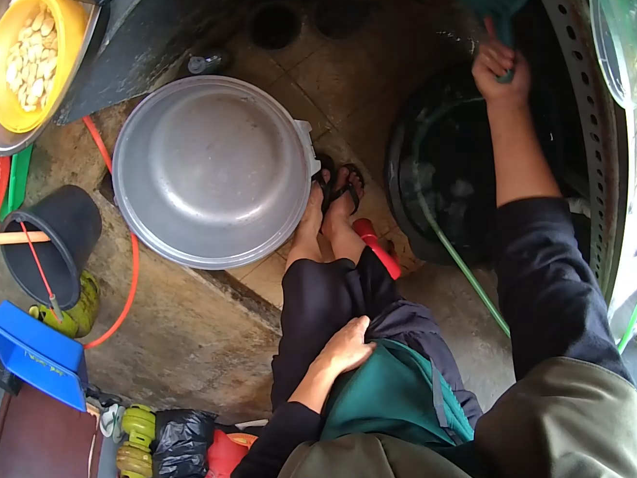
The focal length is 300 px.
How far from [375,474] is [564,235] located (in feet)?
0.889

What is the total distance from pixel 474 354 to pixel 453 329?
11.2 centimetres

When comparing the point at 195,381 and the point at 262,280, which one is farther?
the point at 195,381

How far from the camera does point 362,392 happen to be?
385 millimetres

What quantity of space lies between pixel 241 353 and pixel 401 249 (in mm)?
770

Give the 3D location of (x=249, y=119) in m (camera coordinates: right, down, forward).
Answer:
(-0.186, -0.319, 0.731)

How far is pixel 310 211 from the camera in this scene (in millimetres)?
827

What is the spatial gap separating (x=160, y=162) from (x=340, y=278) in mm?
592

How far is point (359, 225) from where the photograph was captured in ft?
3.132

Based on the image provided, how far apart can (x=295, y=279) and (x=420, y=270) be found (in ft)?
1.950

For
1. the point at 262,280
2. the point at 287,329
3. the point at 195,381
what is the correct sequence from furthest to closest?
the point at 195,381 → the point at 262,280 → the point at 287,329

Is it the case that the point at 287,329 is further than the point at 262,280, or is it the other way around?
the point at 262,280

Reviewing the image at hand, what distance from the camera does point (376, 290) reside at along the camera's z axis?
0.600 metres

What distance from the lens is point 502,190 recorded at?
0.297m

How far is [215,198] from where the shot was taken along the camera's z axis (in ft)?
2.717

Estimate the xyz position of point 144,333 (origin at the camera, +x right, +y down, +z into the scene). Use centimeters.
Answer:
(-73.2, 37.2, 104.0)

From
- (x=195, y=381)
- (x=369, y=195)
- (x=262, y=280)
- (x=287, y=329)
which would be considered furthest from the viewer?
(x=195, y=381)

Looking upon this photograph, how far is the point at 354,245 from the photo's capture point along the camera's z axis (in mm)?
758

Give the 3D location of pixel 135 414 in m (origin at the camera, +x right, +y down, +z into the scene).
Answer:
(-1.129, 1.007, 1.303)

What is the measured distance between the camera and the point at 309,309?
1.823 feet

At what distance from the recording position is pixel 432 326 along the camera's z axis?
1.655 feet

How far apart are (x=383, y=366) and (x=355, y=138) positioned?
631 mm
